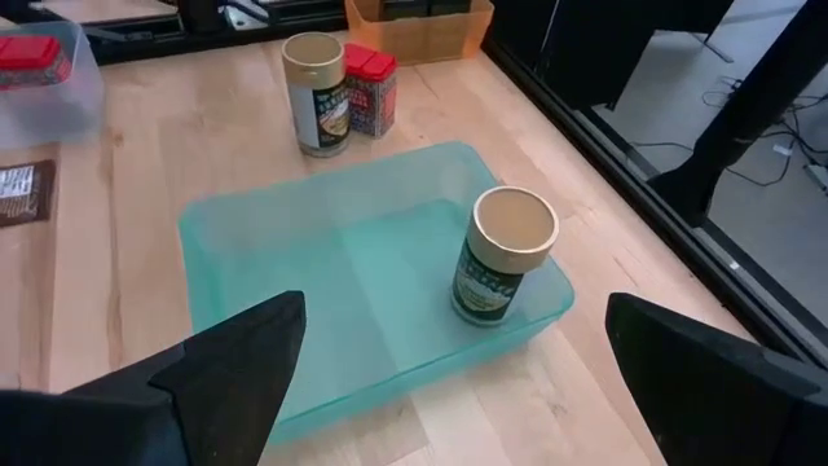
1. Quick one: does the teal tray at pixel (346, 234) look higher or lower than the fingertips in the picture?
higher
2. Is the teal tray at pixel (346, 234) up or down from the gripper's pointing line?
down
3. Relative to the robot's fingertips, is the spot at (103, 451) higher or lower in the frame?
lower
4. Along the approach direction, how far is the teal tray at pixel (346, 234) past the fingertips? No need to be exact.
approx. 28 centimetres
